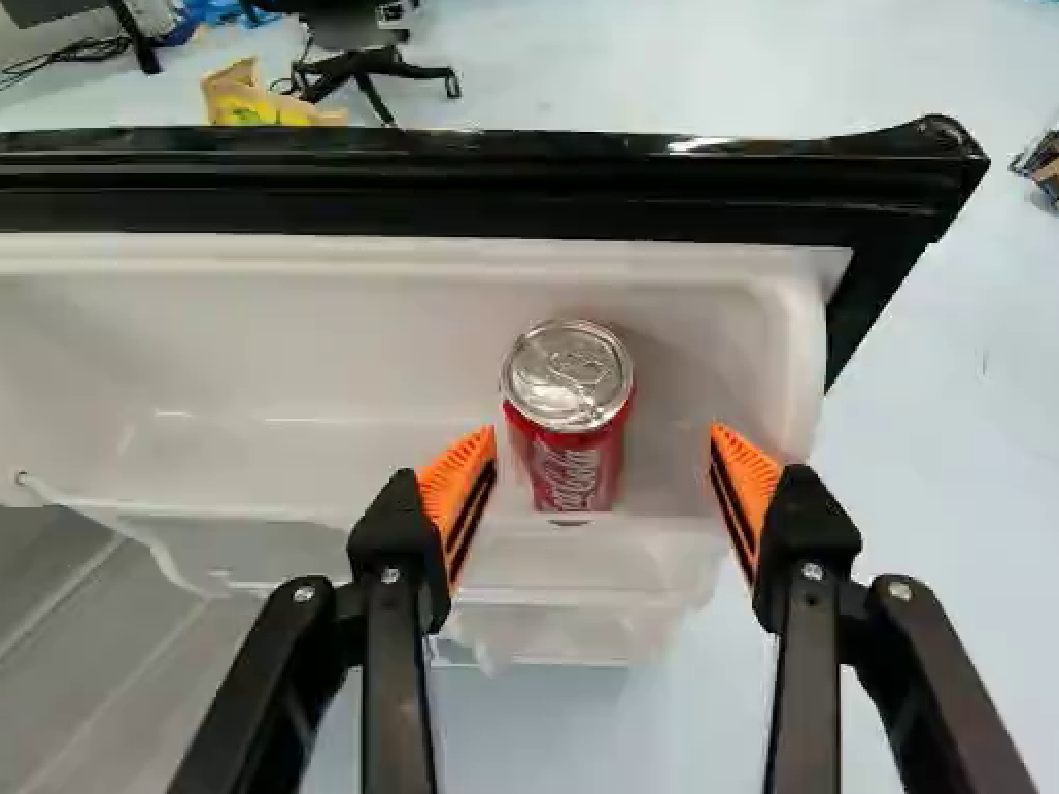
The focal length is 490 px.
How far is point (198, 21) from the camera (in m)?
2.255
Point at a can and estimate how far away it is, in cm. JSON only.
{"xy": [567, 374], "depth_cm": 19.3}
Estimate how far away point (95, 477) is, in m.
0.252
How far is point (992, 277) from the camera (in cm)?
132.0
